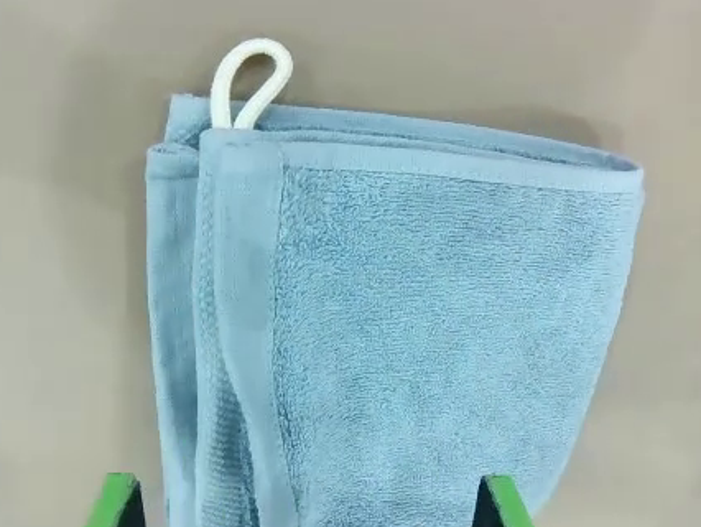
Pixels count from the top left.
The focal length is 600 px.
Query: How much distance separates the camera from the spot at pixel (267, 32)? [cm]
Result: 17.0 centimeters
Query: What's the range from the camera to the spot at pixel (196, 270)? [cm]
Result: 17.0 centimeters
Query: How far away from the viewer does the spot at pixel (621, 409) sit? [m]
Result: 0.285 meters
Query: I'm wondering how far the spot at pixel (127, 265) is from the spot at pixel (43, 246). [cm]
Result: 2.9 centimeters
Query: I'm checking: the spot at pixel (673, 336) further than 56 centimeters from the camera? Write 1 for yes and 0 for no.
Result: 0
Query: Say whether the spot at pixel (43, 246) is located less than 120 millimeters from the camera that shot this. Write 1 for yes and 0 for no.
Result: 0
